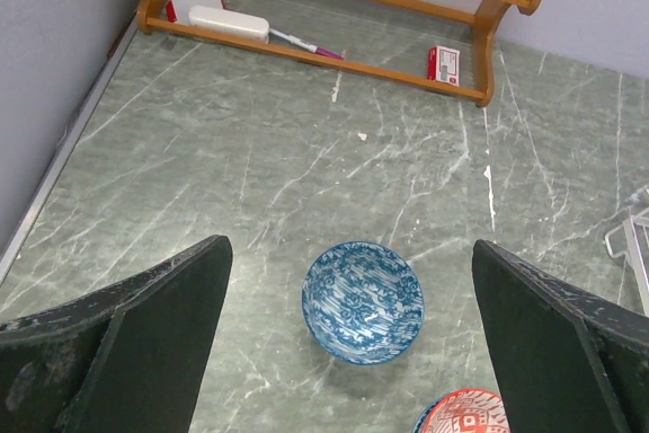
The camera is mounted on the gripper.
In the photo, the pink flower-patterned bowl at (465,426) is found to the right of the gripper.
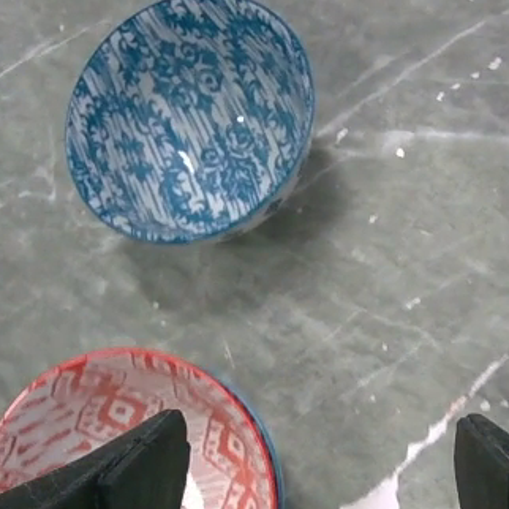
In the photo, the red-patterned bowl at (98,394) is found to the left of the gripper.
